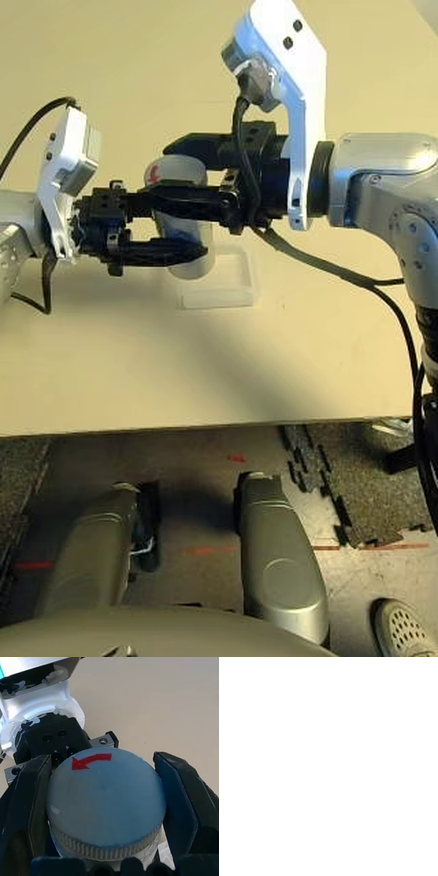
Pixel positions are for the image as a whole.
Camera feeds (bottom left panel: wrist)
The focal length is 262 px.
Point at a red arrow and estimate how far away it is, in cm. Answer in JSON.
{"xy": [91, 760], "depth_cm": 11.6}
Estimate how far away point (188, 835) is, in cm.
8.3
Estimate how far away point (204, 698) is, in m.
0.493
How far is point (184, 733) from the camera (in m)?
0.425
